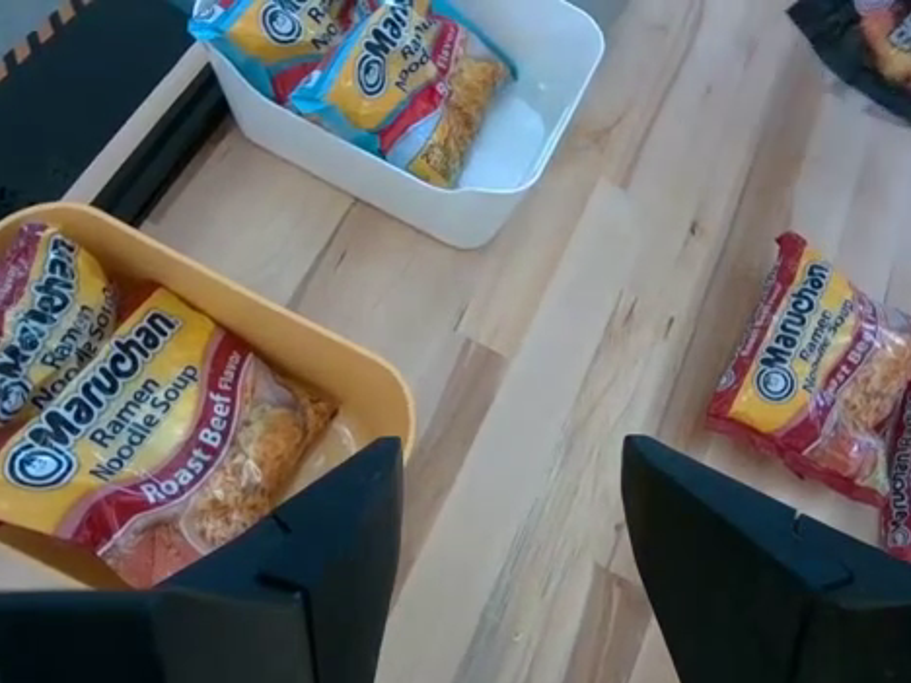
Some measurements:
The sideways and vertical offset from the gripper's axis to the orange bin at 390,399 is 4 cm to the left and 6 cm down.
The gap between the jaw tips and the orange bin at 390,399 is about 19 cm.
